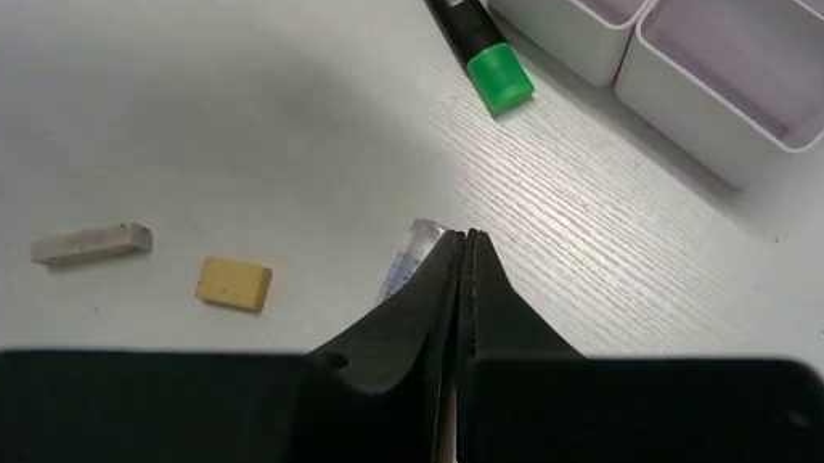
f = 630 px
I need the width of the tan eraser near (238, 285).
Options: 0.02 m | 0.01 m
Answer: 0.02 m
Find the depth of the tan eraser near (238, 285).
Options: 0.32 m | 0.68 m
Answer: 0.32 m
